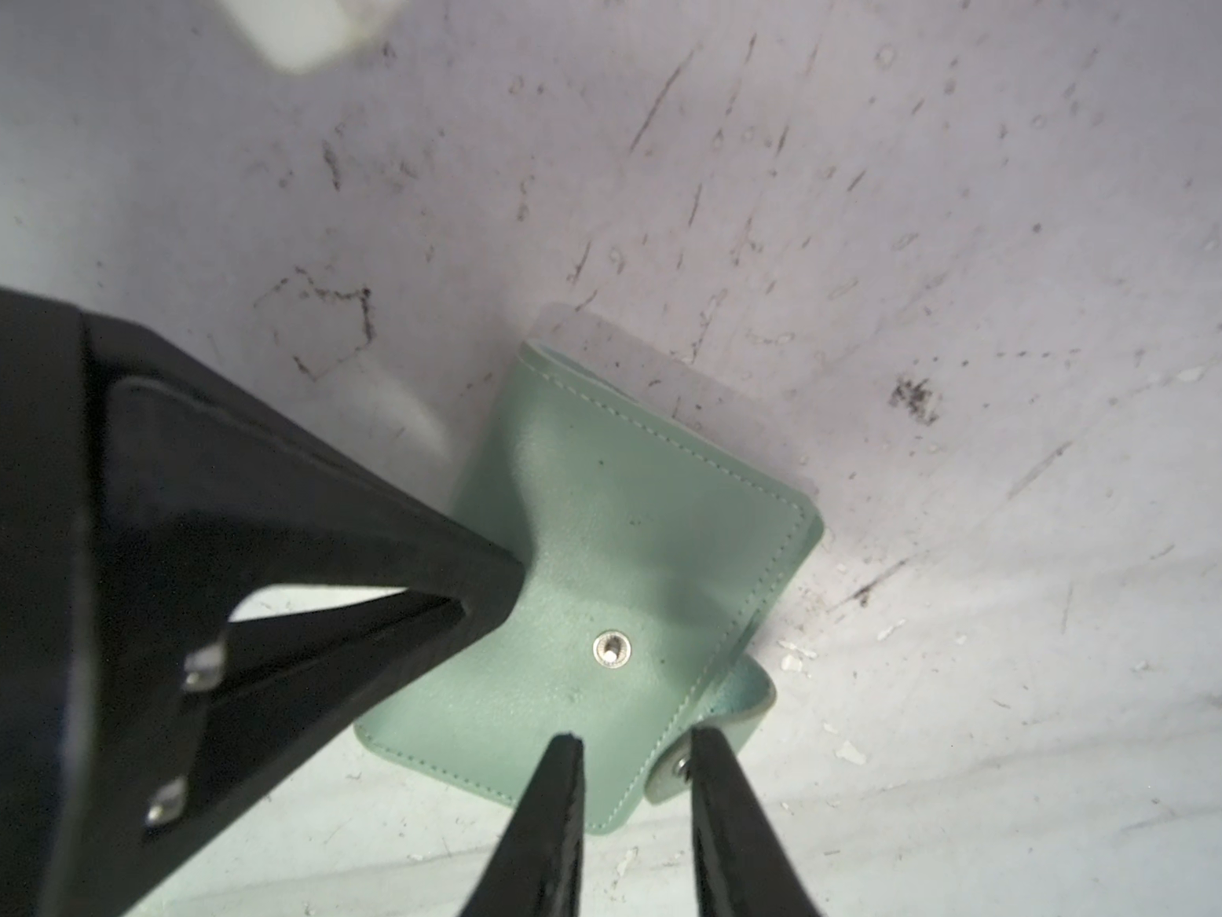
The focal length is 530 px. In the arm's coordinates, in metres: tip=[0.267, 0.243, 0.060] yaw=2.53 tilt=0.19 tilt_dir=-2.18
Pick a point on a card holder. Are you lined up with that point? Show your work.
Card holder: pixel (623, 524)
Where the gripper would land: (635, 641)
Gap right in the image ≈ -0.003 m
Gap up in the image ≈ 0.030 m
Image right, in the arm's axes = (cos(yaw), sin(yaw)) = (cos(2.53), sin(2.53)) = (-0.819, 0.574)
Image up, in the arm's axes = (-sin(yaw), cos(yaw)) = (-0.574, -0.819)
Move = gap right × image right + gap up × image up = -0.003 × (-0.819, 0.574) + 0.030 × (-0.574, -0.819) = (-0.015, -0.026) m
Goal = tip + move = (0.267, 0.243) + (-0.015, -0.026) = (0.252, 0.217) m
Distance to move = √((-0.015)² + (-0.026)²) = 0.030 m
Lined up (within 0.02 m)? 0.030 ≥ 0.02, so no
